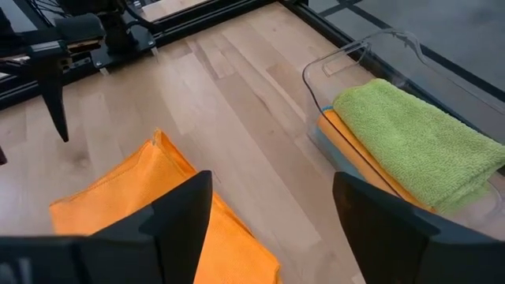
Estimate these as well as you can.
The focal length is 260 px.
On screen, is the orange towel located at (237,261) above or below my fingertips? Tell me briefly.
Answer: The orange towel located at (237,261) appears below the fingertips in the frame.
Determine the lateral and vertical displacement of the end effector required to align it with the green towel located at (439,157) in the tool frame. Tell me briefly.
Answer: Move 172 millimeters to the right and 46 millimeters down.
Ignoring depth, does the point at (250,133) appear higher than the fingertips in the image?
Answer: Yes.
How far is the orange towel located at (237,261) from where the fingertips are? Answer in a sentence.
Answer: Right now, the orange towel located at (237,261) is 217 millimeters from the gripper tips.
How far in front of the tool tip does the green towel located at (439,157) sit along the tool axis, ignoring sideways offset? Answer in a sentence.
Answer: The approach-axis offset between the TCP and the green towel located at (439,157) is 134 millimeters.
